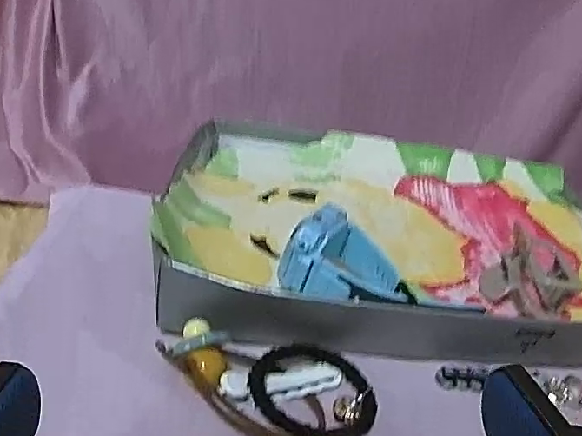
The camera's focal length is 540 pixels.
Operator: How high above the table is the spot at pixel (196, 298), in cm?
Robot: 2.3 cm
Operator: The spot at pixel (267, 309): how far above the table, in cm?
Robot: 2.4 cm
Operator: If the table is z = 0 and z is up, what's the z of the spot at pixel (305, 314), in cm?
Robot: 2.4 cm
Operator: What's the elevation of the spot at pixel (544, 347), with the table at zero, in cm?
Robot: 1.7 cm
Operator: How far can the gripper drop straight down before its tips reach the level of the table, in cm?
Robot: 7.1 cm
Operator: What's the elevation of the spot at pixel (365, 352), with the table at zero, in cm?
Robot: 0.0 cm
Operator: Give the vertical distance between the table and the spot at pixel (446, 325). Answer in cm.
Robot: 2.7 cm
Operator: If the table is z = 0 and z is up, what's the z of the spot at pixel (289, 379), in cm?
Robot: 0.0 cm
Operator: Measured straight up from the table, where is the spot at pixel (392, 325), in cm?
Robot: 2.4 cm
